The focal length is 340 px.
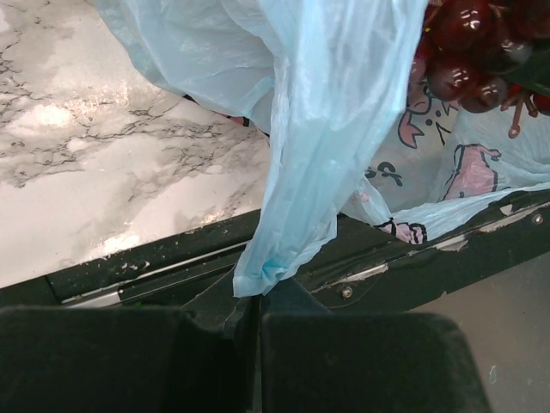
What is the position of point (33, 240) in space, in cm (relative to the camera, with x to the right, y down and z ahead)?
(-18.9, 2.3, 25.9)

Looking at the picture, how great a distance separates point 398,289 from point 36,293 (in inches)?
13.18

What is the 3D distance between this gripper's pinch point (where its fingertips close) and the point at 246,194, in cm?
14.9

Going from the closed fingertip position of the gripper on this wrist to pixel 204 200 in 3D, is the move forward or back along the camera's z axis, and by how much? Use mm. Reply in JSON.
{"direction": "forward", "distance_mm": 134}

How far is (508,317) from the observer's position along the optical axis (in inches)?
15.74

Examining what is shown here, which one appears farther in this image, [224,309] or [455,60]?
[455,60]

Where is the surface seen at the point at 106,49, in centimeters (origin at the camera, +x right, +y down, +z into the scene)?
(-12.6, -11.9, 24.5)

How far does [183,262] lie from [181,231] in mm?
33

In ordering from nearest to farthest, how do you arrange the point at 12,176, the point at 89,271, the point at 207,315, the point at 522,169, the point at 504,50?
1. the point at 207,315
2. the point at 504,50
3. the point at 522,169
4. the point at 12,176
5. the point at 89,271

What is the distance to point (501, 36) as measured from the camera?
5.22 inches

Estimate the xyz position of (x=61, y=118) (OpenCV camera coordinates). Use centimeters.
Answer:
(-16.0, -6.8, 24.7)

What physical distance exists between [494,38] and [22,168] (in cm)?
30.2

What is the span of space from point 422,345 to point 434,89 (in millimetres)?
152

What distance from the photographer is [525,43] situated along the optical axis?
5.21 inches

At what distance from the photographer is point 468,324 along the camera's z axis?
38.6cm

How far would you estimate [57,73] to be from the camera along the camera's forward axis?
241 mm

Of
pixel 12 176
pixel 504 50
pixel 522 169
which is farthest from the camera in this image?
pixel 12 176

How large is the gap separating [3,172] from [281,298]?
0.26 m

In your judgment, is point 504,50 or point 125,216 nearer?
point 504,50

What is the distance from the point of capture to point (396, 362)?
0.03 m

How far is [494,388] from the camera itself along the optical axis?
417mm

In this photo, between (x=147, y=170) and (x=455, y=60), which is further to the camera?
(x=147, y=170)

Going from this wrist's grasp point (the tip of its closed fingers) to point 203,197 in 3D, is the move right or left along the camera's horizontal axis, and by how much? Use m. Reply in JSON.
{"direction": "left", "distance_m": 0.056}

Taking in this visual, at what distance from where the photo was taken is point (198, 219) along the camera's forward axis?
28.3 centimetres

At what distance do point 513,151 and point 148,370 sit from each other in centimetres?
24.2

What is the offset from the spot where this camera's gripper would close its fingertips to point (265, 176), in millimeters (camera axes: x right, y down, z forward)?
(-3, -48, 145)

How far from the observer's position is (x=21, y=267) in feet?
0.85
